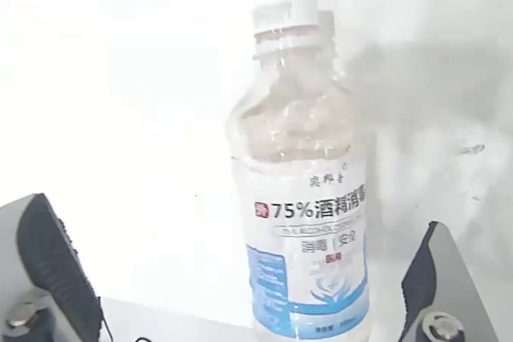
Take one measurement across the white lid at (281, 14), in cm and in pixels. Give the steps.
Physical size: about 2.7 cm
Edges: (253, 19), (317, 10)
Size in the image = sqrt((317 - 253)^2 + (19 - 10)^2) = 65 px
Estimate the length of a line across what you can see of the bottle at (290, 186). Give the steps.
Physical size: about 5.8 cm
Edges: (239, 194), (365, 176)
Size in the image = sqrt((365 - 239)^2 + (194 - 176)^2) = 127 px
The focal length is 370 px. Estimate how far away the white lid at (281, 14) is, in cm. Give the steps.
Depth = focal length * physical size / size in the image = 370 * 2.7 / 65 = 15.4 cm
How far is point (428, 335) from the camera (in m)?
0.08
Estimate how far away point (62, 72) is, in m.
0.23
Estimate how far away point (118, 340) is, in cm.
124.7
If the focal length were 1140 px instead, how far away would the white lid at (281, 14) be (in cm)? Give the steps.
Depth = focal length * physical size / size in the image = 1140 * 2.7 / 65 = 47.4 cm
